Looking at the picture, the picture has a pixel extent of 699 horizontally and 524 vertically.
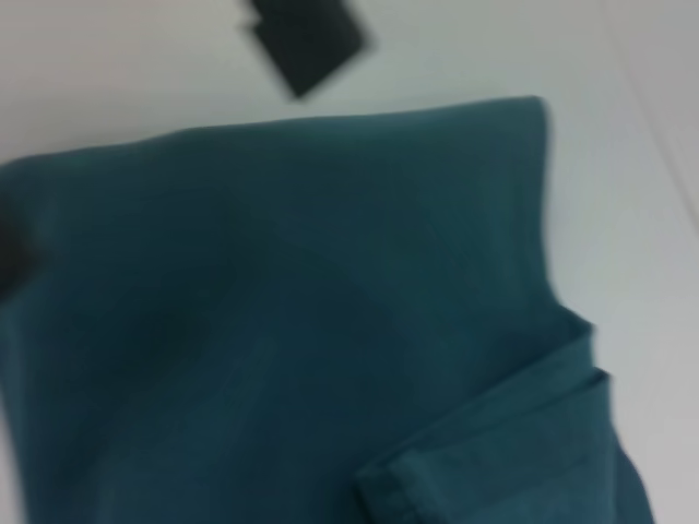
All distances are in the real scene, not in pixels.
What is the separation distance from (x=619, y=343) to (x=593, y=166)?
97mm

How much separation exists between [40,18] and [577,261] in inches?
9.93

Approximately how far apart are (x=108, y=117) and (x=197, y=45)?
5.3 cm

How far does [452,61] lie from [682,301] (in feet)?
0.56

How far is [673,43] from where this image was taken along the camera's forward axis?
0.43 meters

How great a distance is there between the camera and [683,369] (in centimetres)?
32.5

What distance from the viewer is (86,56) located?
0.25 m

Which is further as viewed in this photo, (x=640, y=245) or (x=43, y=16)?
(x=640, y=245)

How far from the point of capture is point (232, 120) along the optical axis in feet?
0.87

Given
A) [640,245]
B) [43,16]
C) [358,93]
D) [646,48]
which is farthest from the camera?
[646,48]

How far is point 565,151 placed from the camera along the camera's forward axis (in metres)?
0.35

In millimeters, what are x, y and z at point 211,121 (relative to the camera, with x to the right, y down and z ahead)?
(-57, -56, 261)

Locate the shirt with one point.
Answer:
(274, 307)

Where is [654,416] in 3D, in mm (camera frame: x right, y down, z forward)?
(136, 70, 305)

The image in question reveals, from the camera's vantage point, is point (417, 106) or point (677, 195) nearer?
point (417, 106)

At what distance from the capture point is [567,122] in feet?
1.17

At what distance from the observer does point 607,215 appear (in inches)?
13.51

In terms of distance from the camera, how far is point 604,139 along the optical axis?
365 millimetres
